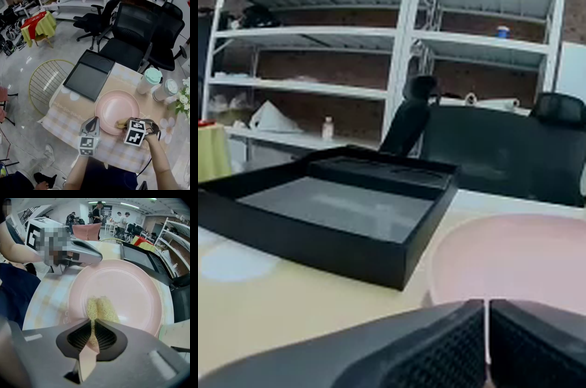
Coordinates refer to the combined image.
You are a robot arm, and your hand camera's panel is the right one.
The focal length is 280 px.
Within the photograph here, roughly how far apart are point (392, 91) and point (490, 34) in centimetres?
105.0

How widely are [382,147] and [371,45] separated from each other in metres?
1.367

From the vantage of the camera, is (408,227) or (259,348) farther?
(408,227)

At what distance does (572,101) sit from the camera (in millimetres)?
1278

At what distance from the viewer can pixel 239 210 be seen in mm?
233

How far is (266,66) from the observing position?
2929mm

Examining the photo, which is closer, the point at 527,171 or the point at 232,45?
the point at 527,171

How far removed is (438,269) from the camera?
177 millimetres

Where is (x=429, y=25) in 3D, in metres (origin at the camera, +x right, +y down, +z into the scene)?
(0.246, -1.428, 2.143)

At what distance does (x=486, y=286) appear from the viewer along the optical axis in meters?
0.192

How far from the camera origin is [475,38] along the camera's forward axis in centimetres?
154.8

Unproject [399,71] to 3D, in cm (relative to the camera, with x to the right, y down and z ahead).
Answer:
(2.0, -79.5, 176.4)

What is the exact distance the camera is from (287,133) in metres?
2.489

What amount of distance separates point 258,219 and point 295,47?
3.001m

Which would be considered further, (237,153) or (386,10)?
(237,153)

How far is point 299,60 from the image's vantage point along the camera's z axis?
9.022ft

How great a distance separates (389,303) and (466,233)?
85 millimetres

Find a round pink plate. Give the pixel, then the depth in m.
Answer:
(559, 259), 0.227 m
